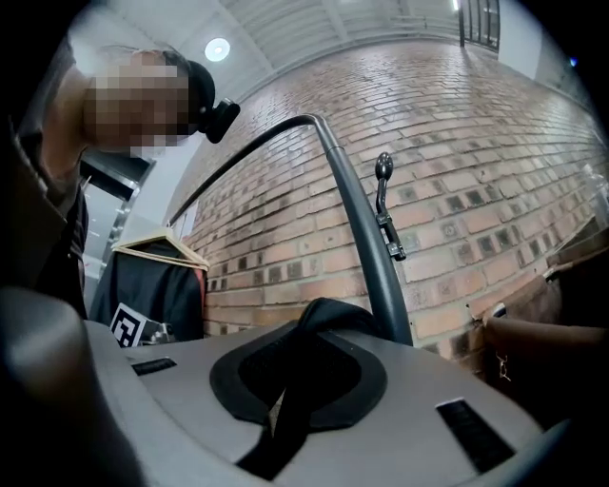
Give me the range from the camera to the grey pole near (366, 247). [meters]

That's 0.11 metres.

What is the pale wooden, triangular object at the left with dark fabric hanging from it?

It is a clothes hanger holding a dark garment.

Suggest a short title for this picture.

Fisheye View Beside a Brick Wall

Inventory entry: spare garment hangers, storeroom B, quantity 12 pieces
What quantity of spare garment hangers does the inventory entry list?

The entry lists 12 pieces.

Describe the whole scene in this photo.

A wide fisheye view shows an indoor space with a brick wall and a white ceiling. A person with a blurred face and a head-mounted device leans in at the left, near a dark garment on a hanger. A curved dark pole rises behind a grey surface with a black strap in the foreground.

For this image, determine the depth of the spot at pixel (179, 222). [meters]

It's about 1.07 metres away.

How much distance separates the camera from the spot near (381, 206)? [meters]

Approximately 0.12 metres.

